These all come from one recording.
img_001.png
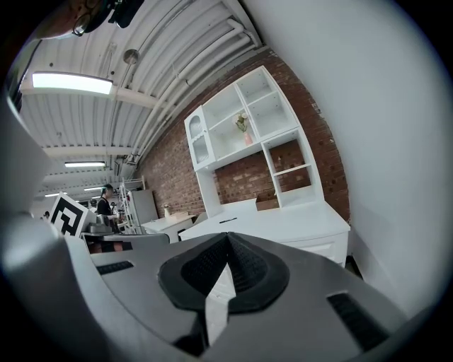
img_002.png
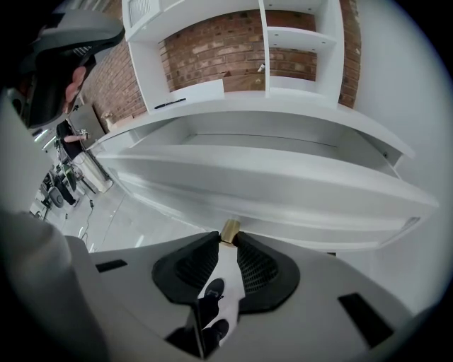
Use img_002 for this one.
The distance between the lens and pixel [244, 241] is 88 millimeters.
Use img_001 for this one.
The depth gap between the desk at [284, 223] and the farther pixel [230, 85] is 315 millimeters.
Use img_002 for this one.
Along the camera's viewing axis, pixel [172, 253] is 60 millimeters out.
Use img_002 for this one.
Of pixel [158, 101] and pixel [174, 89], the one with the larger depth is pixel [174, 89].
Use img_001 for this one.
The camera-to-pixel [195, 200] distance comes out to 1633 millimeters.
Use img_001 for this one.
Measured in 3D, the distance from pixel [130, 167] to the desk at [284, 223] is 4434 millimeters.
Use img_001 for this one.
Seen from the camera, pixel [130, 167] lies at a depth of 2939 millimeters.
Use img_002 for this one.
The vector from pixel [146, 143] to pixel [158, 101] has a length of 624 millimeters.
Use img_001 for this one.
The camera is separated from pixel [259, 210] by 841 millimeters.
